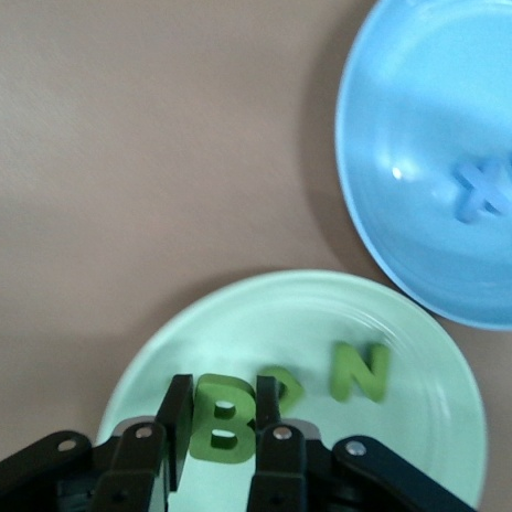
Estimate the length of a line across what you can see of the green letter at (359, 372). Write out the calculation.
Real size ~ 2.9 cm
Opposite edges: (332, 372), (387, 373)
Size in pixels = sqrt((387 - 332)**2 + (373 - 372)**2) = 55 px
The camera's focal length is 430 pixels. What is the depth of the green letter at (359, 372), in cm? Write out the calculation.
Distance from the camera = focal length * real size / size in pixels = 430 * 2.9 / 55 = 22.7 cm
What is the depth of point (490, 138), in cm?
23.1
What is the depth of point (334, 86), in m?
0.22
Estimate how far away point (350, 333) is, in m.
0.23
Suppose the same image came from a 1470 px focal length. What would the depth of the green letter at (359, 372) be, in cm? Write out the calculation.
Distance from the camera = focal length * real size / size in pixels = 1470 * 2.9 / 55 = 77.5 cm
